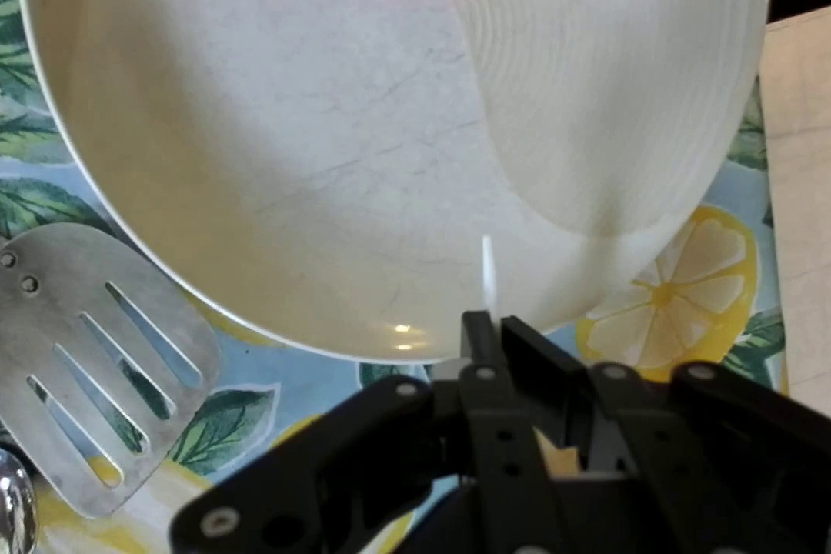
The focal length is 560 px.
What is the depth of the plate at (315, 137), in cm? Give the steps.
Actual size ≈ 19.6 cm
Opposite edges: (90, 180), (711, 180)
Apparent size = 711 − 90 = 621 px
Distance = focal length × actual size / apparent size = 560 × 19.6 / 621 = 17.7 cm
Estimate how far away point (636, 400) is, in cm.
11.7
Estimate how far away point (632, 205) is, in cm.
19.8
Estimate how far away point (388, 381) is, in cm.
12.3
